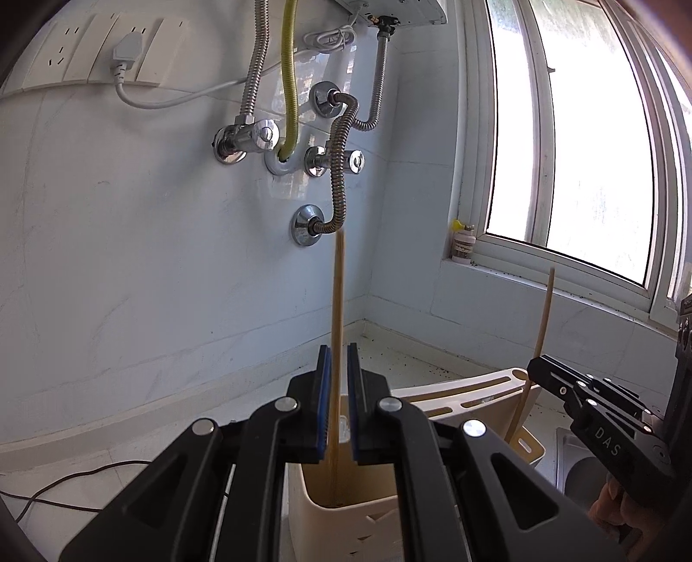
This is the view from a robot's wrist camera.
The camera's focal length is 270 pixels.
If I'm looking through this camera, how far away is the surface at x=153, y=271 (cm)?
Approximately 23 centimetres.
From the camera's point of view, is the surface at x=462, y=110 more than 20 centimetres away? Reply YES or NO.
YES
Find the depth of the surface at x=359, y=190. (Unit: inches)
Approximately 19 inches.
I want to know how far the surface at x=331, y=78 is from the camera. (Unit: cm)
About 33 centimetres.
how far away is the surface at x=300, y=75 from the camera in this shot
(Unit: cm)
About 29 centimetres from the camera.
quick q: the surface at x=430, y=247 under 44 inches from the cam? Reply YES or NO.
YES
